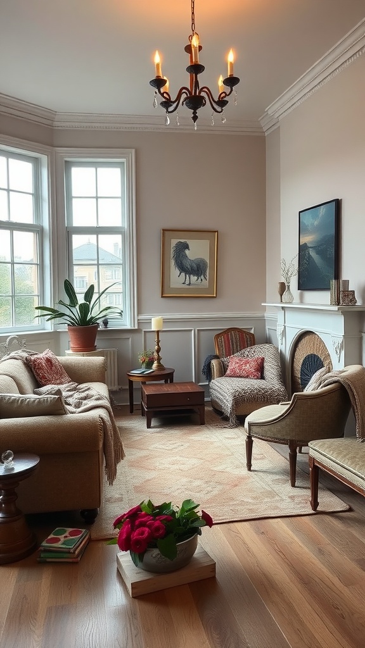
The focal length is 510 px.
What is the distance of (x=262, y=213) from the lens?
6.12 metres

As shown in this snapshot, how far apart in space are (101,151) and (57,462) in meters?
3.98

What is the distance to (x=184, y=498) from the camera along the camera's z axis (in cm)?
317

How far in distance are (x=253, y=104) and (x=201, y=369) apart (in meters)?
2.96

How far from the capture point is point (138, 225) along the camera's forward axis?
5855 millimetres

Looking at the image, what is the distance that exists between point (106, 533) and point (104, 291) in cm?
332

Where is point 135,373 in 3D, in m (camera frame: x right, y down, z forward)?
(-0.49, 0.51, 5.30)

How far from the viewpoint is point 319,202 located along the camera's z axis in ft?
15.3

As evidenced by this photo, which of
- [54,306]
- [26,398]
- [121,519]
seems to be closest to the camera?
[121,519]

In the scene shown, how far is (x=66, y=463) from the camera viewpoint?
2.80m

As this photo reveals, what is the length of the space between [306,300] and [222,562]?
3058mm

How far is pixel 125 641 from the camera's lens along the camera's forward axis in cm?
191

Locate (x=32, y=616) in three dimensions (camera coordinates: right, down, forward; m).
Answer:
(-0.61, 1.19, 2.09)

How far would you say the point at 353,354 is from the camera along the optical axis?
159 inches

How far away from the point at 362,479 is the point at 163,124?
4601 millimetres

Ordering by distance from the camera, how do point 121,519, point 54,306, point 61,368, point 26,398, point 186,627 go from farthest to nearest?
point 54,306, point 61,368, point 26,398, point 121,519, point 186,627

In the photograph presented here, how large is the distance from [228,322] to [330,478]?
2859 mm

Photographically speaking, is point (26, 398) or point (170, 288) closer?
point (26, 398)

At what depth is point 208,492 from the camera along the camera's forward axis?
3303mm

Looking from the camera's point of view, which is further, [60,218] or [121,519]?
[60,218]

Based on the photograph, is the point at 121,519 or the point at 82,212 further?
the point at 82,212

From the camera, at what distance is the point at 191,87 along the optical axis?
3.02 meters

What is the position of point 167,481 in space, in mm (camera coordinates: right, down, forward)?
(-101, 1072, 3477)
